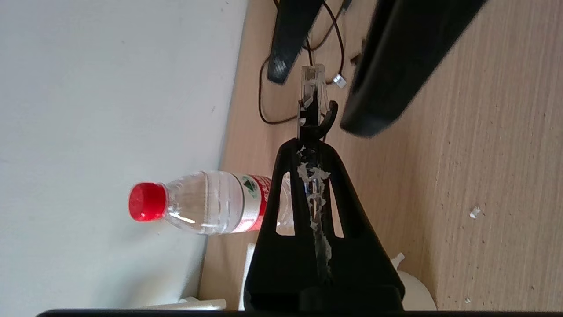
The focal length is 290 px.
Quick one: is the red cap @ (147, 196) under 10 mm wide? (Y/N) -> N
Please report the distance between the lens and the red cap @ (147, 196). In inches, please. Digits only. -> 9.2
